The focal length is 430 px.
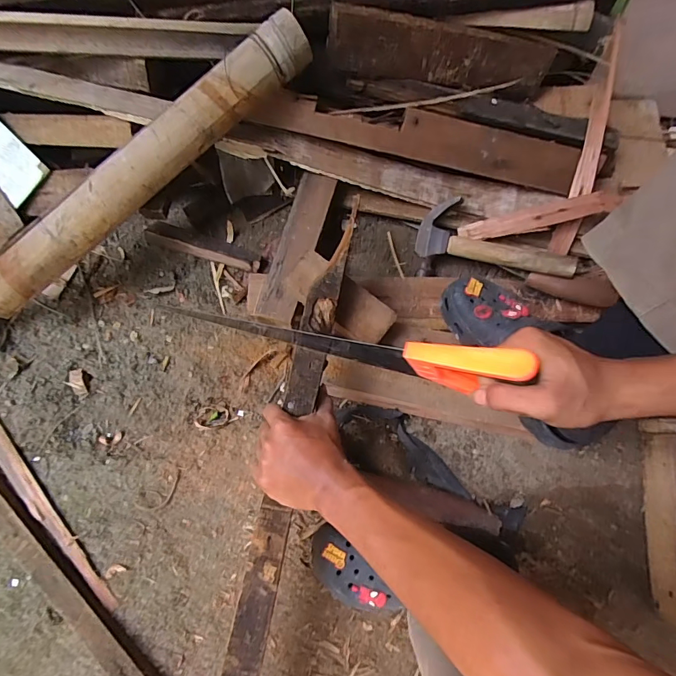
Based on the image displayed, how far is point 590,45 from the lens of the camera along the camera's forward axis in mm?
649

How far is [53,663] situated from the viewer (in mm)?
527

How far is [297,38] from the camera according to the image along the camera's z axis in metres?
0.521

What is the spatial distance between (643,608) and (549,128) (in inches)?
26.33

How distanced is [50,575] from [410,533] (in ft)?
1.654

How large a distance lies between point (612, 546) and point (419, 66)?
27.93 inches

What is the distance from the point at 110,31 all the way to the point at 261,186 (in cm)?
26.1

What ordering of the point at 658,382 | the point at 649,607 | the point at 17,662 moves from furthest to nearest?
the point at 649,607
the point at 17,662
the point at 658,382

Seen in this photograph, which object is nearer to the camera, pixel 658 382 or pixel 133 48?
pixel 658 382

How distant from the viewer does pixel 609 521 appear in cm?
61.1

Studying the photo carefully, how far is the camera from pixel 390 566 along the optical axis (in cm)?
32.1

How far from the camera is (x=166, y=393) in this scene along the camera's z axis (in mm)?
636

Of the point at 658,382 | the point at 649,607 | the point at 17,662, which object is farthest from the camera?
the point at 649,607

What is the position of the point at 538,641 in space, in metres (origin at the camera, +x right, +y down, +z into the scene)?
(0.108, 0.164, 0.230)

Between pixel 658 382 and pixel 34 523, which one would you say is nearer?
pixel 658 382

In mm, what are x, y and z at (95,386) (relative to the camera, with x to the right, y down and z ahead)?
(-371, 76, 634)

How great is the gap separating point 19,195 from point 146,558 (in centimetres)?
56.2

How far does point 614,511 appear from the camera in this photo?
61.5cm

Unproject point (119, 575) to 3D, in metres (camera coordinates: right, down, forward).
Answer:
(-0.297, 0.322, 0.555)

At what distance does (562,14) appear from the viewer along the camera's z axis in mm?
596

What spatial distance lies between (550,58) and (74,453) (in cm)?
89.6

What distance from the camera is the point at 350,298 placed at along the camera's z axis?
0.545 m

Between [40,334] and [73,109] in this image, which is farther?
[40,334]
